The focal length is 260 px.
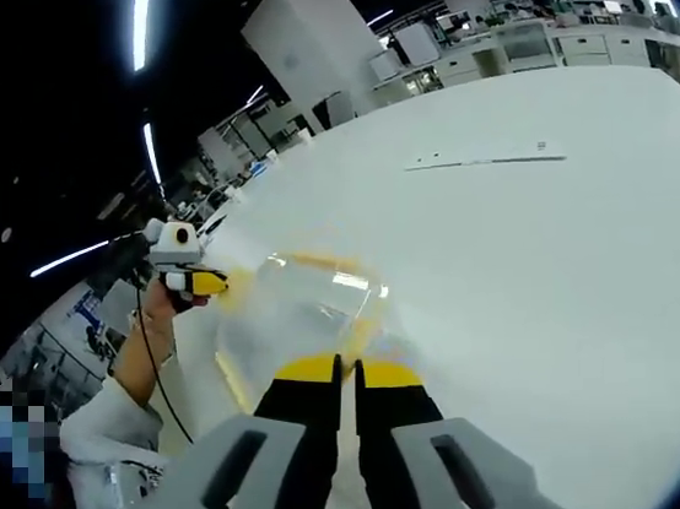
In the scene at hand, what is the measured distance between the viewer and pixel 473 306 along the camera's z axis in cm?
20.3

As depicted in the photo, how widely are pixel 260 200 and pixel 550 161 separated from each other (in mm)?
989

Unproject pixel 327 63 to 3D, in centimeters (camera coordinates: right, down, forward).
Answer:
(-16.8, -216.3, 235.0)

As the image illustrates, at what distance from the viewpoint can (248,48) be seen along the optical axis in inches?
119.45

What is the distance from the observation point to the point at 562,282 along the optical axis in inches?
6.11

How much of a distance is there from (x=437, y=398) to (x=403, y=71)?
2.67 metres

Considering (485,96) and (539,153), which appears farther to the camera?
(485,96)

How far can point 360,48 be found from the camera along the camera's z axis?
2.43 meters

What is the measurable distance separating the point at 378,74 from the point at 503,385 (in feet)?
9.28

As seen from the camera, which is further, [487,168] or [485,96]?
[485,96]

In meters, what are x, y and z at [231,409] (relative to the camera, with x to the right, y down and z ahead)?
(-0.143, 0.203, 0.274)

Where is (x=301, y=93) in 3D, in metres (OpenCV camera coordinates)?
(-0.535, -2.136, 2.952)

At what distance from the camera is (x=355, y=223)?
0.42 metres

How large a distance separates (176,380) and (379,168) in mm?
626

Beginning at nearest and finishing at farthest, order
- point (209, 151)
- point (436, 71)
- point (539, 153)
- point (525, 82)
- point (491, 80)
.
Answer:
1. point (539, 153)
2. point (525, 82)
3. point (491, 80)
4. point (436, 71)
5. point (209, 151)

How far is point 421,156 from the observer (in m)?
0.47

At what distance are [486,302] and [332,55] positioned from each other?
120.46 inches

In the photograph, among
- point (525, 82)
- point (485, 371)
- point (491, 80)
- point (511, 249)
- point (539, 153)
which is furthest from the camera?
point (491, 80)

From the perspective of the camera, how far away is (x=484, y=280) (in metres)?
0.21

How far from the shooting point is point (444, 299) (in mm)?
226

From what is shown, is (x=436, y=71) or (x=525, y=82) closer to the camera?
(x=525, y=82)

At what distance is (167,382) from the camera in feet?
1.38

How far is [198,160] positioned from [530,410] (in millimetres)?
6414
